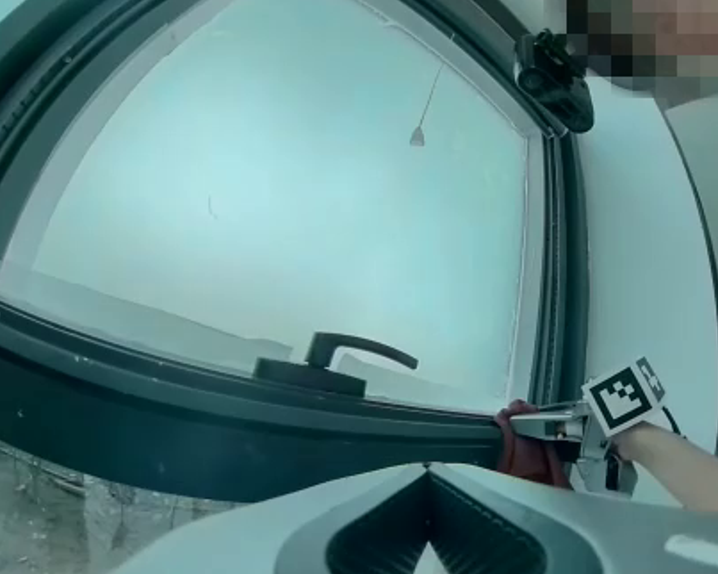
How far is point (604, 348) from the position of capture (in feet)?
1.236

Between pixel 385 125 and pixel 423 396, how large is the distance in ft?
1.417

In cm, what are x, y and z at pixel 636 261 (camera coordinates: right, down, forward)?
(55.0, -8.0, 37.7)

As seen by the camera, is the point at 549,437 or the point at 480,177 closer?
the point at 549,437

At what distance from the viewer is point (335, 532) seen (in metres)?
0.055

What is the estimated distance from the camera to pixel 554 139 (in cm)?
57.2

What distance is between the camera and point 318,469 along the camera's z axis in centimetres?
22.1

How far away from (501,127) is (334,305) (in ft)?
2.068

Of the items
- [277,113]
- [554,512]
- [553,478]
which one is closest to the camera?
[554,512]

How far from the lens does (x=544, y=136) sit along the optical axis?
58.8 centimetres

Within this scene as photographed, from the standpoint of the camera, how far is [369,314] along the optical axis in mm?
351

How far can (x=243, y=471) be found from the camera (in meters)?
0.196

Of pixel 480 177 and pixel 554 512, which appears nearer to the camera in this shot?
pixel 554 512

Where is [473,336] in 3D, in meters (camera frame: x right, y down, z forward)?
(0.193, 0.081, 0.427)

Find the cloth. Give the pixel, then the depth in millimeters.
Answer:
[528, 442], 271 millimeters

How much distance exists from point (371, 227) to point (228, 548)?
0.363 meters

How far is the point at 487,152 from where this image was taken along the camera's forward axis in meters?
0.538

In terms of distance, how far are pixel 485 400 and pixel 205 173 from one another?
1.744 ft

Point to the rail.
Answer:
(161, 419)
